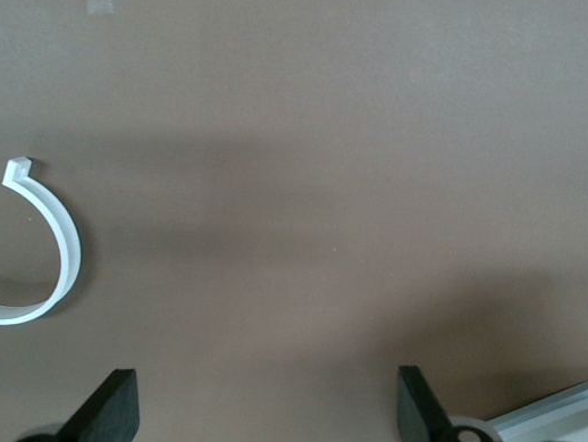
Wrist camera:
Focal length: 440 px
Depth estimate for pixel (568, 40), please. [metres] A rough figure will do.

0.38 m

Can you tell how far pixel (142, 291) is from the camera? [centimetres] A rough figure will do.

46 cm

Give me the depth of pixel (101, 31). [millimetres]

386 mm

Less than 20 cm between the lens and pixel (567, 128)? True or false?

false

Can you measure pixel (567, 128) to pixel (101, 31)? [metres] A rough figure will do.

0.43 m

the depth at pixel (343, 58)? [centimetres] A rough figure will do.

39 cm

